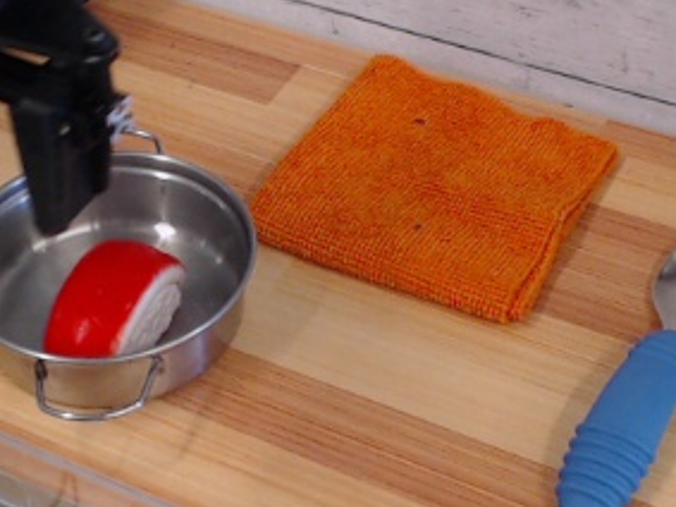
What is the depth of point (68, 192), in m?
0.392
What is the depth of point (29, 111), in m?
0.371
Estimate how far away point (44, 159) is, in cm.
38.1
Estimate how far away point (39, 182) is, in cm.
39.0
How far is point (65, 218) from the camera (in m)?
0.401
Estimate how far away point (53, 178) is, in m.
0.385
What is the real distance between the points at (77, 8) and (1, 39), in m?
0.022
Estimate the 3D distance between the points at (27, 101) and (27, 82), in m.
0.012
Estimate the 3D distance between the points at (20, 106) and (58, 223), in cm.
4.1
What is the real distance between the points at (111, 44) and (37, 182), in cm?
4.9
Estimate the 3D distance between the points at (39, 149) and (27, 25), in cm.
3.2
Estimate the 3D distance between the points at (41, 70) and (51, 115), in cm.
1.3
